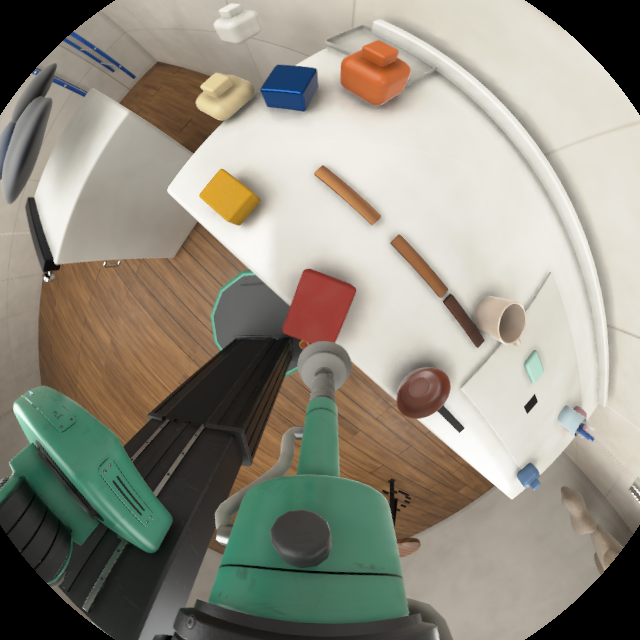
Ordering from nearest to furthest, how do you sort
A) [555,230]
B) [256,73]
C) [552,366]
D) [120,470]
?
[120,470]
[555,230]
[552,366]
[256,73]

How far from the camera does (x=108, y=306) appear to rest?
1332 millimetres

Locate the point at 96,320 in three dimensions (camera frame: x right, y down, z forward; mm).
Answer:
(-2027, 5, 1371)

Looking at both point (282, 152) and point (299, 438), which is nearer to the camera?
point (299, 438)

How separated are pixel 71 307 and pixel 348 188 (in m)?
2.832

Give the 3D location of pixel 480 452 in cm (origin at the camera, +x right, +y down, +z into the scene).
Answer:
(44.9, 37.1, 45.4)

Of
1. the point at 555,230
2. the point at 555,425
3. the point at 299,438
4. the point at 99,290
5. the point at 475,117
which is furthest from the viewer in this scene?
the point at 99,290

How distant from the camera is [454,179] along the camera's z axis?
1.026 feet

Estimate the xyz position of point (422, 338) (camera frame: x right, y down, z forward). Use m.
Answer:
(0.185, 0.033, 0.384)

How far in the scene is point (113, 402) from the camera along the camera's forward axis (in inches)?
62.19

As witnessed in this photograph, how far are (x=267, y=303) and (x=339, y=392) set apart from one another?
2.429 ft

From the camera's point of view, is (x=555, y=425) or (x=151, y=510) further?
(x=555, y=425)

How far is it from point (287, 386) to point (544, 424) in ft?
4.410

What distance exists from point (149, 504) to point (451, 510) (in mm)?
3213

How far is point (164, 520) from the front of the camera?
169 millimetres

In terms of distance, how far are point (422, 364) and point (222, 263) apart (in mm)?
1204

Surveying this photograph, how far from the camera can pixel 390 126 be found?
0.969 ft

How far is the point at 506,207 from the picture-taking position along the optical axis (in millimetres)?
314

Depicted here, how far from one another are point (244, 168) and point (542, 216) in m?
0.643

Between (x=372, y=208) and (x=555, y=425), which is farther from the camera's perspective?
(x=555, y=425)

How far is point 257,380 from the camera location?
0.642 m

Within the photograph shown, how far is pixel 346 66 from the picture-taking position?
0.205m

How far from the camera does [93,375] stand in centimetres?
152.7
